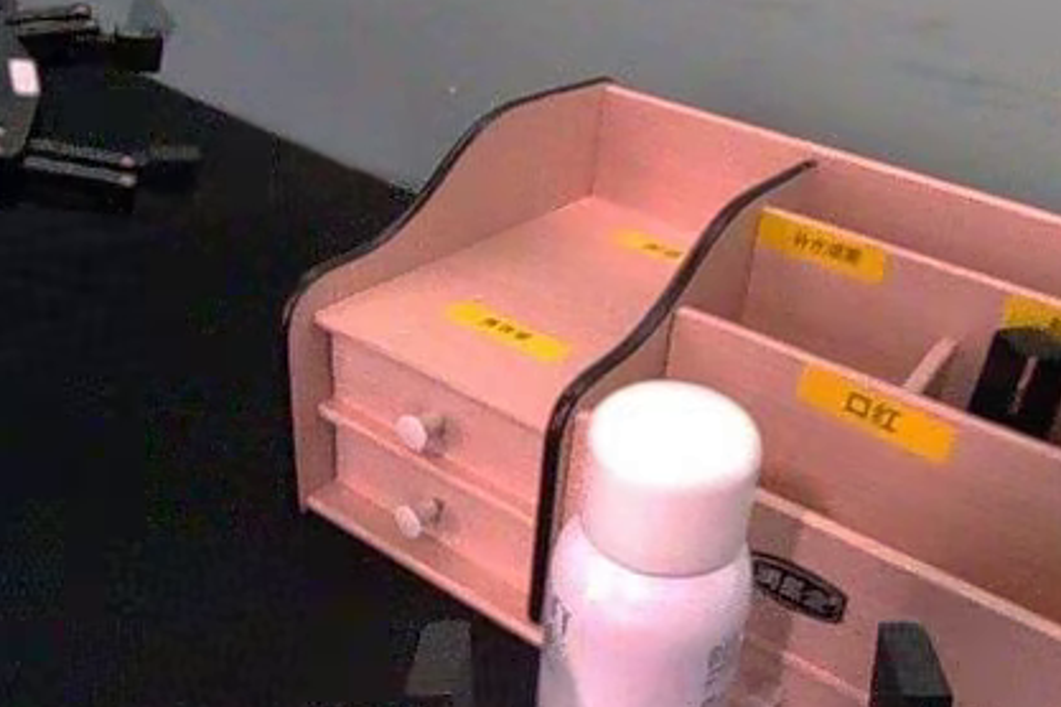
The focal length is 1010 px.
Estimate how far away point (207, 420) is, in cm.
42.4
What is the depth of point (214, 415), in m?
0.427
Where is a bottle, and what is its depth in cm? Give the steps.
Position in the image: (637, 616)
Edges: (546, 624), (741, 645)
Size in the image = sqrt((741 - 546)**2 + (645 - 624)**2) = 196 px
Physical size ~ 4.1 cm
Distance = focal length * physical size / size in the image = 1010 * 4.1 / 196 = 21.1 cm
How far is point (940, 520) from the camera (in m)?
0.308
